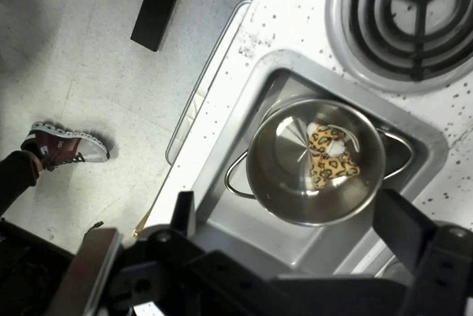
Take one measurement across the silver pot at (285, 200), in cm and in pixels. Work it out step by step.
True size: about 12.5 cm
Edges: (246, 162), (386, 162)
Size in the image = 386 - 246 = 140 px
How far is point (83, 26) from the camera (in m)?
0.876
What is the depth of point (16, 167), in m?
0.885
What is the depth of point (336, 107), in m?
0.286
